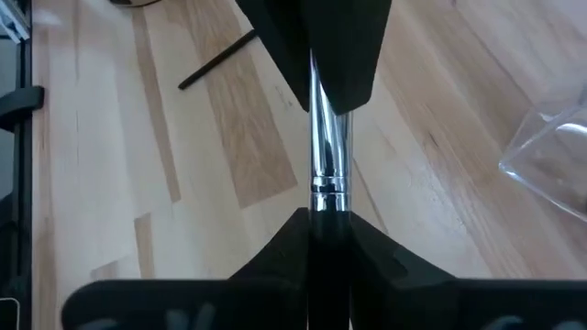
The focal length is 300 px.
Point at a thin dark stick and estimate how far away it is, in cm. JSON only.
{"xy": [245, 39], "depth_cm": 26.5}
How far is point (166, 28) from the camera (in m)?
0.30
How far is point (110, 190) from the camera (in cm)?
25.0
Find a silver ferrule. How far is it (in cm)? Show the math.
Position in the image: (331, 126)
Opposite edges: (311, 132), (350, 132)
Apparent span = 350 − 311 = 39 px
True span ≈ 1.2 cm
Distance from the camera = focal length × true span / apparent span = 300 × 1.2 / 39 = 9.2 cm
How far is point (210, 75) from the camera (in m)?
0.26
